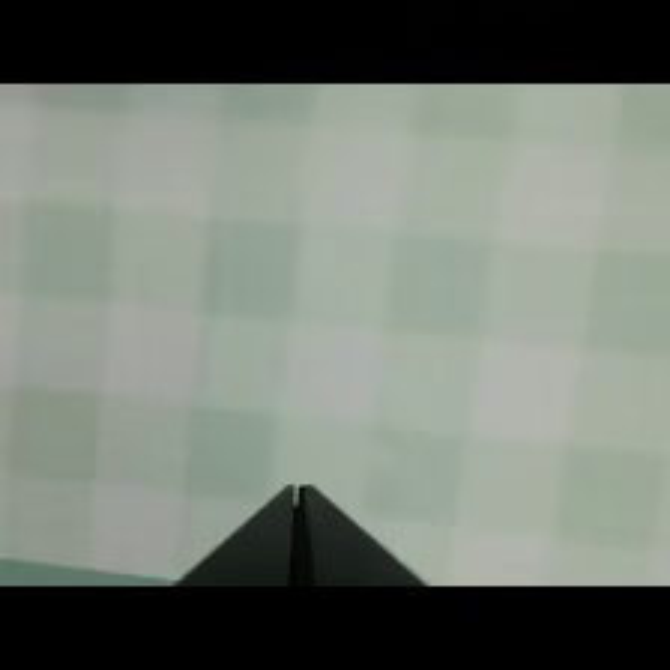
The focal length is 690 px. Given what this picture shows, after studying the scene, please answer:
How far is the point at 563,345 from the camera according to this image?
0.953 feet

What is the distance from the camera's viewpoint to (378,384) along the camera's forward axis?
29.6 centimetres

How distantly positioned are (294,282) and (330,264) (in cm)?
1.7

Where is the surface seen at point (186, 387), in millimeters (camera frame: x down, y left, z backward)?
(7, 46, -303)

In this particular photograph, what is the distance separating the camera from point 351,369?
0.973 ft

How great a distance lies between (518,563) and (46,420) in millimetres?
219

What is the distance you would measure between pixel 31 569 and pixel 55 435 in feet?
0.213

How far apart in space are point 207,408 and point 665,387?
19.4 centimetres

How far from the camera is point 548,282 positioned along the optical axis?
0.288m

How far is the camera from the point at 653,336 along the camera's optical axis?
287 millimetres

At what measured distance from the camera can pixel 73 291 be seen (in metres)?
0.304

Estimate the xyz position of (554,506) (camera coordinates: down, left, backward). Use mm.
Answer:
(58, -114, -296)

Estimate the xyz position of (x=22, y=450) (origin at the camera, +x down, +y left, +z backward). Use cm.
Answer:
(3.6, 12.2, -31.3)

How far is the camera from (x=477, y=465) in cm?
29.8

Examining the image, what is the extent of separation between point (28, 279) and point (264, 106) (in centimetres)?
12.9

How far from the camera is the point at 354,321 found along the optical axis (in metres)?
0.294

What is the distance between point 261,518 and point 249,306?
14.7 cm

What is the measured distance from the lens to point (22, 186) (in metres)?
0.302
